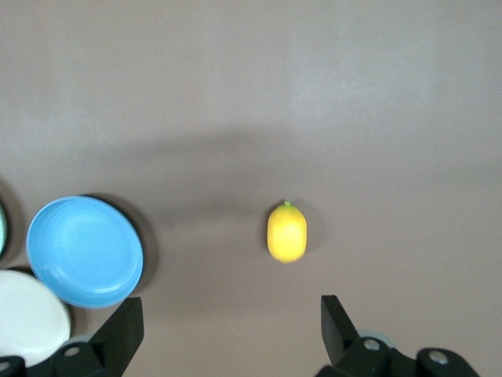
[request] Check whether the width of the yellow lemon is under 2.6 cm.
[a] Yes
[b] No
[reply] b
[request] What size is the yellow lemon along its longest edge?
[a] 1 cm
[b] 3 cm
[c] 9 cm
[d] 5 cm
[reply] c
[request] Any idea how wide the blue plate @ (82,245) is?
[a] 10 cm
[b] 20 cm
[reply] b
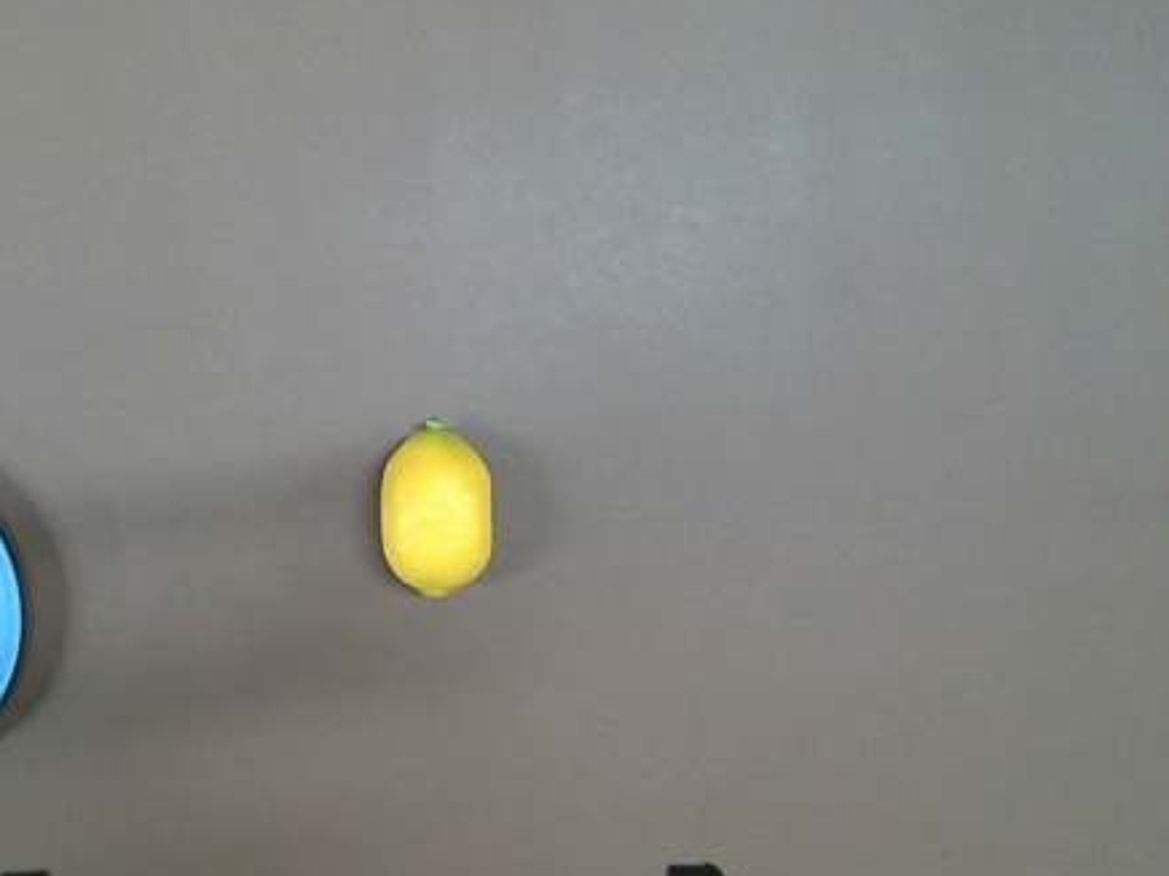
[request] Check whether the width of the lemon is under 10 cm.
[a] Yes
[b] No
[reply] a
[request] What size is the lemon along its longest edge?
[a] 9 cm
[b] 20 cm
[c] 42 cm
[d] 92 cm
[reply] a
